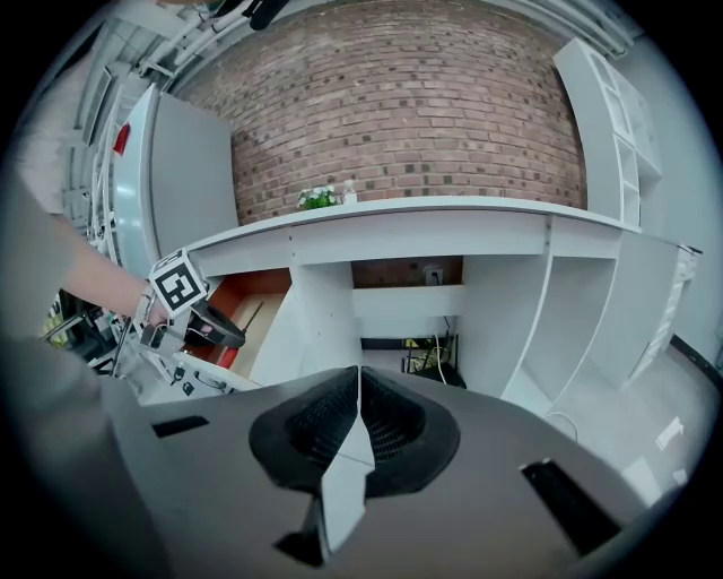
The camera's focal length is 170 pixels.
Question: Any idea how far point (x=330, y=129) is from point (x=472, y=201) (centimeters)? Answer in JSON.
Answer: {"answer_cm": 87.5}

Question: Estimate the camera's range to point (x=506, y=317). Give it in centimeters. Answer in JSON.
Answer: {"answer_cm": 39.2}

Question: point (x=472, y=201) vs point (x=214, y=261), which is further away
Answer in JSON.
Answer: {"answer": "point (x=214, y=261)"}

